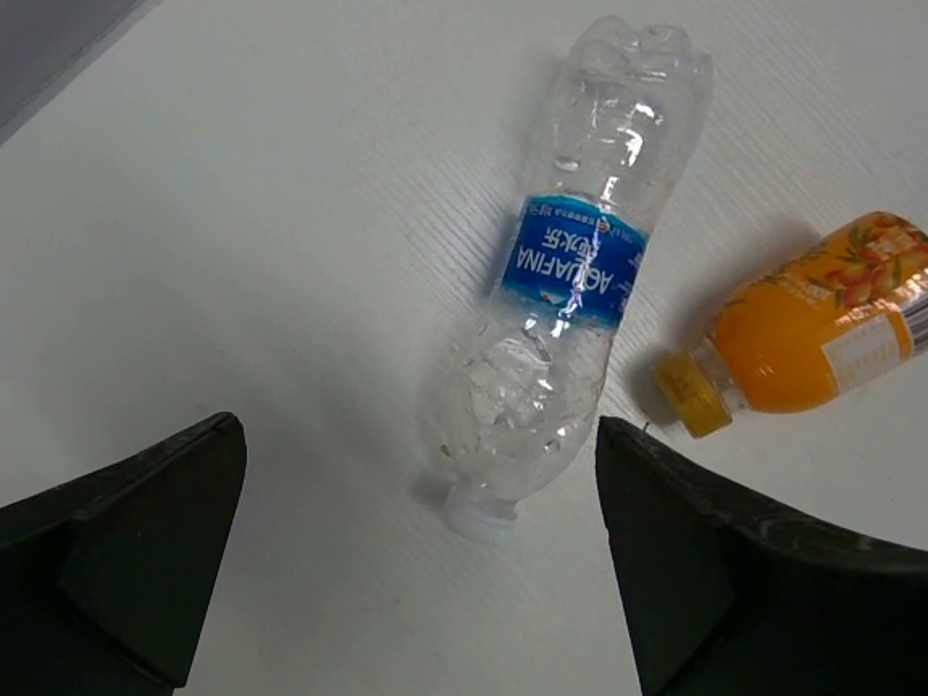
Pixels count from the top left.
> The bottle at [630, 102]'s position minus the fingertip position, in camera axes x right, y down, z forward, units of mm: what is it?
[83, -121, 106]
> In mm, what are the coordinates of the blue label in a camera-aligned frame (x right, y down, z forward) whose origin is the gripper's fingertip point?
[59, -57, 102]
